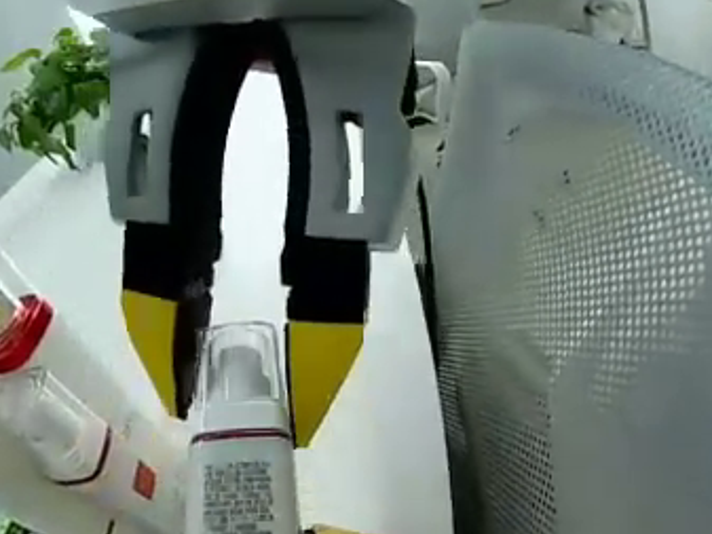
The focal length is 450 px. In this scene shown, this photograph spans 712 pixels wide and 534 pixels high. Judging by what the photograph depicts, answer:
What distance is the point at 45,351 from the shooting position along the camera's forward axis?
0.15m

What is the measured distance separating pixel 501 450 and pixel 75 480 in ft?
0.63

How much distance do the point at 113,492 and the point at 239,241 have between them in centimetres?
28.4

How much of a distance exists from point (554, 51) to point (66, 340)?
0.832ft

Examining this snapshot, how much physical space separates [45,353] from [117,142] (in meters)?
0.10

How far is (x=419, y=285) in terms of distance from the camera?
0.30 m

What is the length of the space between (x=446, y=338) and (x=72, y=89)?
90.2 cm

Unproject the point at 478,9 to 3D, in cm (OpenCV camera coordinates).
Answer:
(57.2, -106.1, 159.0)

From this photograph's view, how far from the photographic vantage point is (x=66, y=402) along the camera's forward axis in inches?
5.18

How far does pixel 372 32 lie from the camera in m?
0.10

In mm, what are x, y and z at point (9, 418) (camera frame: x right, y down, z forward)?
(-118, 51, 113)

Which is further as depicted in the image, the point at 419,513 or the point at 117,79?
the point at 419,513

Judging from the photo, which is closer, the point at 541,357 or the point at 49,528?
the point at 49,528

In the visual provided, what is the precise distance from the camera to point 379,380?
244mm

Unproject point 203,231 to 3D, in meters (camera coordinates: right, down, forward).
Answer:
(-0.045, -0.011, 0.128)

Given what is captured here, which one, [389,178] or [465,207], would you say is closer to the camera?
[389,178]

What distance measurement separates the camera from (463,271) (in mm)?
255

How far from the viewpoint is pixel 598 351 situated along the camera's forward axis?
0.519 feet

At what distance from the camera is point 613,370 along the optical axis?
149 mm

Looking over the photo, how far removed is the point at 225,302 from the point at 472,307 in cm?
18.8

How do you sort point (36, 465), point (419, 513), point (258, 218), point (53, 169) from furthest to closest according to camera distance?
1. point (53, 169)
2. point (258, 218)
3. point (419, 513)
4. point (36, 465)

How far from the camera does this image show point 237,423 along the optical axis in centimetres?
11.1

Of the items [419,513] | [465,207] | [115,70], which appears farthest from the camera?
[465,207]
